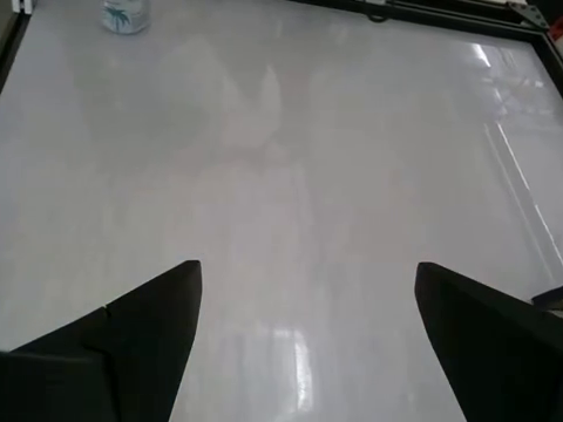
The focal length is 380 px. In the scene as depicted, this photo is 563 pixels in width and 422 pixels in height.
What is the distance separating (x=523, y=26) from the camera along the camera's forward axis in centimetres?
65.6

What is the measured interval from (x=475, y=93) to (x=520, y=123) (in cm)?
7.5

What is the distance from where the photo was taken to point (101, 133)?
1.206ft

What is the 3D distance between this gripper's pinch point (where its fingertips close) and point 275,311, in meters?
0.225

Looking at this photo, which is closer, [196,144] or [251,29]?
[196,144]

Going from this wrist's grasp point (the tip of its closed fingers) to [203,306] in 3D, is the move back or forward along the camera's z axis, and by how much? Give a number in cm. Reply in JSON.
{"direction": "forward", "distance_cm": 20.2}

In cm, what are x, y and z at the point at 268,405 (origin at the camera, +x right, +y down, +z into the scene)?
(-1.0, 14.7, 28.6)

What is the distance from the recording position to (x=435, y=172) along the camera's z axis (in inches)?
17.75

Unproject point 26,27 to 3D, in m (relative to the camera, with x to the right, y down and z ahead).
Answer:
(-0.283, -0.204, 0.414)

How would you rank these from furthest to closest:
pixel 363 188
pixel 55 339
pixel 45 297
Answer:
pixel 363 188
pixel 45 297
pixel 55 339

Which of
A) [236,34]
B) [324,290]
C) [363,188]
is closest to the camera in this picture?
[324,290]

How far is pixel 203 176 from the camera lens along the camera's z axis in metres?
0.371

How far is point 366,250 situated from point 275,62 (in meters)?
0.265

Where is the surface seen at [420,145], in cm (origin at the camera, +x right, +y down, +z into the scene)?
(16.9, -7.9, 46.7)

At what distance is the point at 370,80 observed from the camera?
1.667ft

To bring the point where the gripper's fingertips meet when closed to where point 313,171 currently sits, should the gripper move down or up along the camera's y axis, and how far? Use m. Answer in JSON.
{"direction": "up", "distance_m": 0.061}

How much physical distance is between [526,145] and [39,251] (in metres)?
0.581

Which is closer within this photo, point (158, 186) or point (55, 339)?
point (55, 339)

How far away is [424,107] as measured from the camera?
506 millimetres

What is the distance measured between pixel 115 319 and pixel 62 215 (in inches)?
11.65

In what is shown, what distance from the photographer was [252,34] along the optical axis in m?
0.497

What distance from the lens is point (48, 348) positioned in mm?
58

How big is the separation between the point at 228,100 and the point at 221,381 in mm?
292

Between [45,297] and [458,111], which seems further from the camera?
[458,111]

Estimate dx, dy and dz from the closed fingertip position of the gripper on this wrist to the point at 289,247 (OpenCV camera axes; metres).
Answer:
(-0.002, 0.015, 0.247)

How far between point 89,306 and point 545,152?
579 millimetres

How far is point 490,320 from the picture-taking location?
75mm
